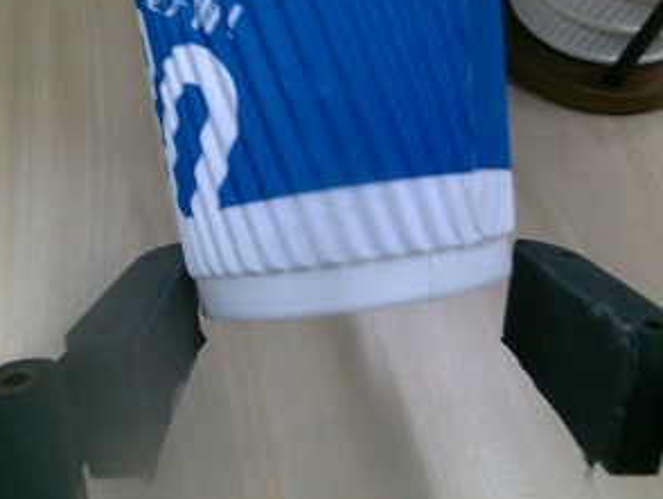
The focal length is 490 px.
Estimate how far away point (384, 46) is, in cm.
7.2
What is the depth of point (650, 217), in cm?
18.1
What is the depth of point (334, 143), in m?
0.075
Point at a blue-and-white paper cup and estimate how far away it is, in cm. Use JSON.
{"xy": [325, 73], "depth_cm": 7.2}
